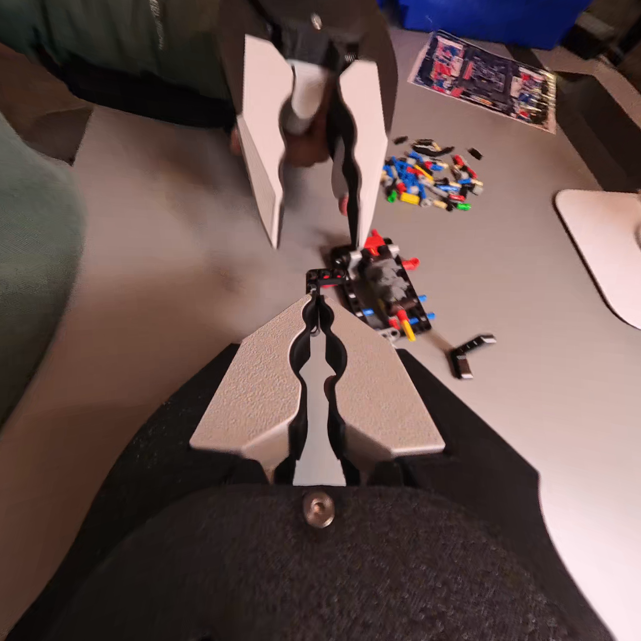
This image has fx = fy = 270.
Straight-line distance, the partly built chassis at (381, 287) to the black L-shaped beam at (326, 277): 4.2 cm.
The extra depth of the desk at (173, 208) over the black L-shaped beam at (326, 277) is 3.1 cm.
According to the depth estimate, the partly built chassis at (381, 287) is 19.3 cm from the camera.
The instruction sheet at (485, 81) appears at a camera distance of 38.5 cm.
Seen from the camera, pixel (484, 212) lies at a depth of 27.7 cm.
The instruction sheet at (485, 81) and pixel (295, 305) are 49.5 cm apart.
